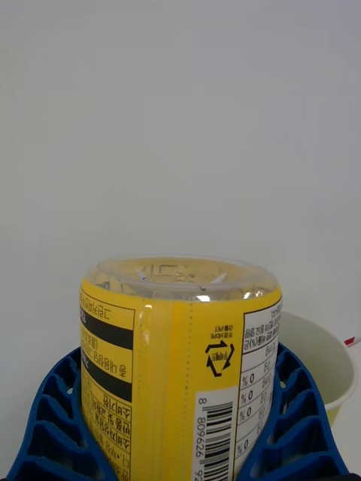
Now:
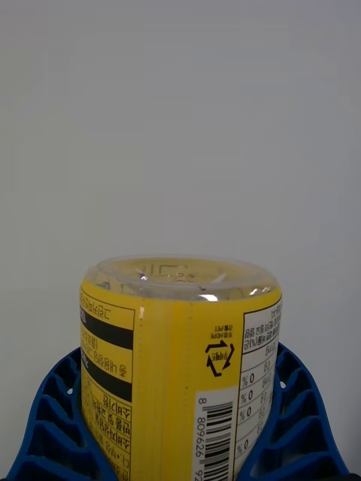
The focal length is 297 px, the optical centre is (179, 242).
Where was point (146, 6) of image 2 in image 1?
out of view
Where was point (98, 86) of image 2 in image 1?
[249, 17]
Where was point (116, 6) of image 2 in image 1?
out of view
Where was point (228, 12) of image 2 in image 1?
out of view
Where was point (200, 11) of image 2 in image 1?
out of view
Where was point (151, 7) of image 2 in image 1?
out of view
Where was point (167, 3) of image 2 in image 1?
out of view
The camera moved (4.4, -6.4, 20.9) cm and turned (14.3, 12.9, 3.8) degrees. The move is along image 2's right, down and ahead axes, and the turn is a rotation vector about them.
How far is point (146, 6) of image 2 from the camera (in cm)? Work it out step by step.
In image 1: out of view, so can't triangulate
Depth: about 24.2 cm
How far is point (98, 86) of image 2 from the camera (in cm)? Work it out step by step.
In image 1: (249, 17)
Lens distortion: small
With the camera's turn undone = (249, 17) rotated by (-14.3, -12.9, -3.8) degrees = (165, 119)
Shift in x = 165 - 98 = 67 px
Pixels from centre = 165 - 179 = -14 px
Depth = (focal length * move right - pixels from centre * move ahead) / shift = (297 * 4.4 - (-14) * 20.9) / 67 = (1306.8 - (-292.6)) / 67 = 1599.4 / 67 = 23.9 cm
